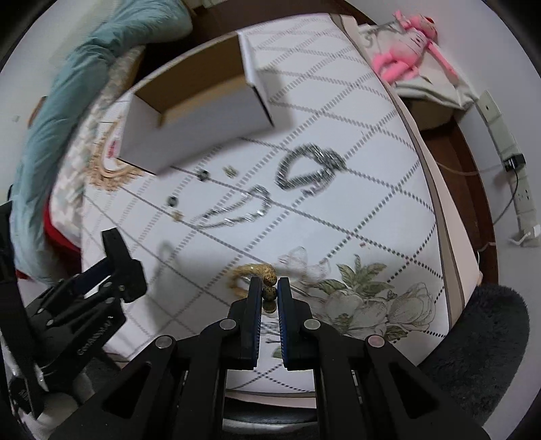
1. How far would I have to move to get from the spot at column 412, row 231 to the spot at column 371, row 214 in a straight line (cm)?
roughly 4.4 cm
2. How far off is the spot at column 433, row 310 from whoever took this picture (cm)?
Looks like 14.6 cm.
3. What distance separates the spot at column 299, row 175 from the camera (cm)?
Roughly 19.7 cm from the viewpoint.
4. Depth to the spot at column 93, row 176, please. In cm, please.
I'd say 31.2 cm.
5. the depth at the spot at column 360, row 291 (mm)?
It's 171 mm away.
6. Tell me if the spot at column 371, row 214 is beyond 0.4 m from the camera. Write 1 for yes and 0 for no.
0
